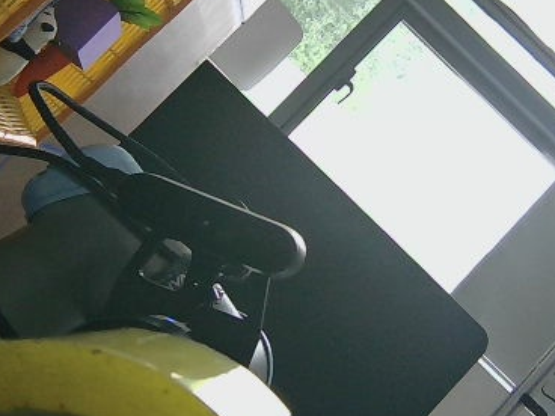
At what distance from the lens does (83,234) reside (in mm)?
430

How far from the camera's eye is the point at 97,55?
0.752 m

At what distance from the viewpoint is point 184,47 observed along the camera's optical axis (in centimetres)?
123.0

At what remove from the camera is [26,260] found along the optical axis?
42.2 cm

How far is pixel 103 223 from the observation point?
17.12 inches

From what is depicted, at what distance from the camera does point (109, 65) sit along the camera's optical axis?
84.3 cm

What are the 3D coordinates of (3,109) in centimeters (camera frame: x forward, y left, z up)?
(77.5, 29.5, 10.7)

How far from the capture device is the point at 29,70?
780 millimetres

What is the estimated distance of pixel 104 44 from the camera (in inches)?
29.39

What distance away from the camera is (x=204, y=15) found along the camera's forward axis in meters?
1.174
